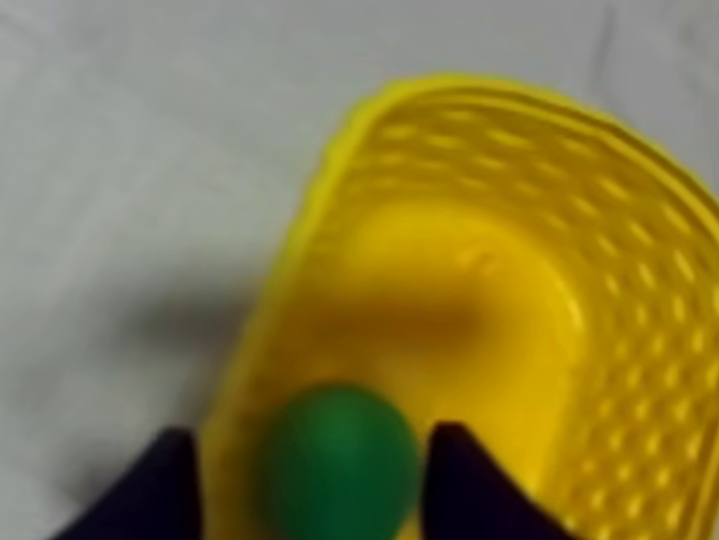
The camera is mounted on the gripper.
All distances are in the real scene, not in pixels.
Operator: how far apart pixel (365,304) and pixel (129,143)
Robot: 12.4 centimetres.
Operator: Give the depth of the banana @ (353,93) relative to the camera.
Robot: I can't spot any banana.
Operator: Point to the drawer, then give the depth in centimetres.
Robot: I don't see any drawer in this image.
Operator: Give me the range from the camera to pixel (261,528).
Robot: 27.6 centimetres.
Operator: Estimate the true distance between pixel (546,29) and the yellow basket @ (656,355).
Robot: 17.3 centimetres.
